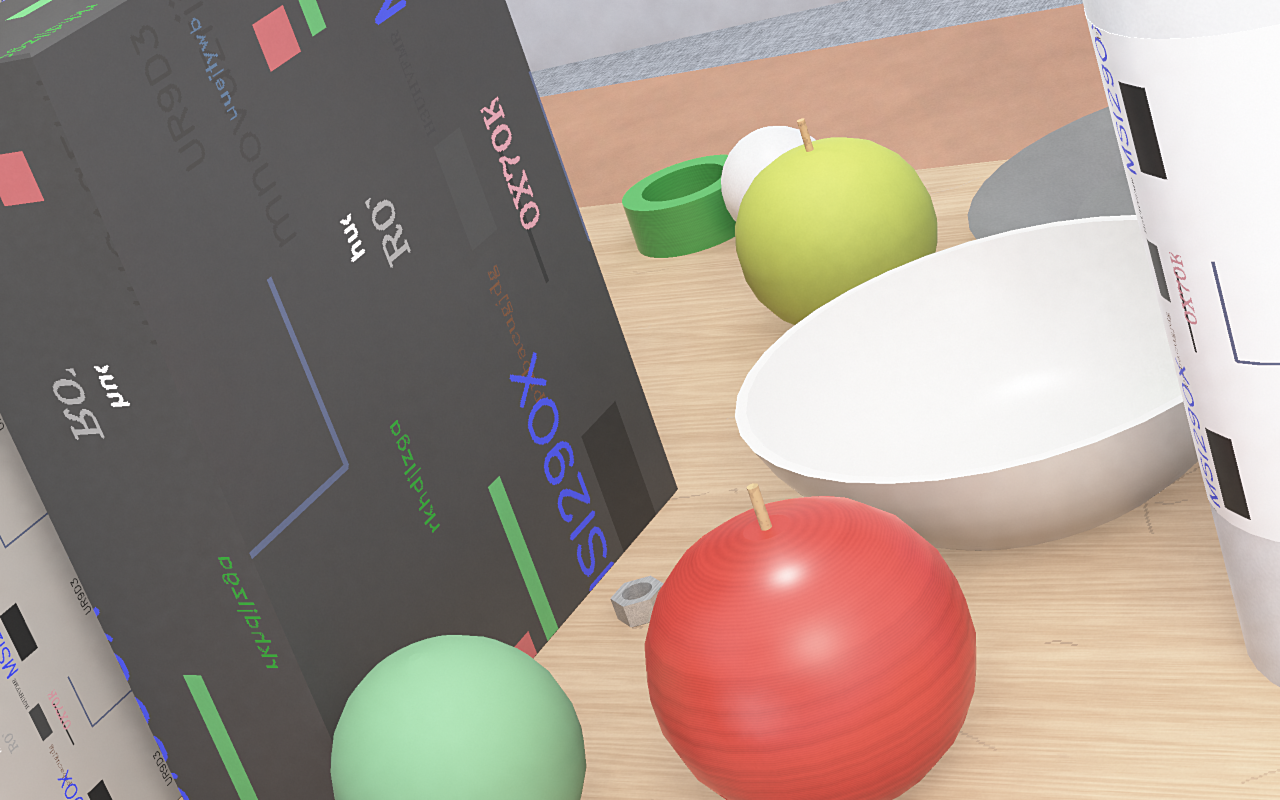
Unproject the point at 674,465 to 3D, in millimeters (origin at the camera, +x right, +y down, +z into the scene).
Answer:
(10, 19, 704)

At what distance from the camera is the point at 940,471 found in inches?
25.13

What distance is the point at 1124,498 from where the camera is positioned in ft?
1.855

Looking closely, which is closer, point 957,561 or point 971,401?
point 957,561

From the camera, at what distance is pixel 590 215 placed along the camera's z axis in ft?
3.061

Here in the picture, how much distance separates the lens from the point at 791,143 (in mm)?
821

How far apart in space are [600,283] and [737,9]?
304.5 cm

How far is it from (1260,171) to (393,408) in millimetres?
228

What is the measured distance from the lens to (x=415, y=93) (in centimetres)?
59.5

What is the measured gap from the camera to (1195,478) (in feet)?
1.969

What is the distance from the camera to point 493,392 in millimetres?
616

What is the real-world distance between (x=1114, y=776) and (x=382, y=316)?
20.6cm

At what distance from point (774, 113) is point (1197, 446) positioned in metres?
0.497

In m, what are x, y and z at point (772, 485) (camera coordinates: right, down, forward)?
(0.037, 0.024, 0.672)

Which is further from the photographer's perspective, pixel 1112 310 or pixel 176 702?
pixel 1112 310

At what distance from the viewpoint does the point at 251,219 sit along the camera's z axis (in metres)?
0.542

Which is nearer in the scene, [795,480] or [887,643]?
[887,643]
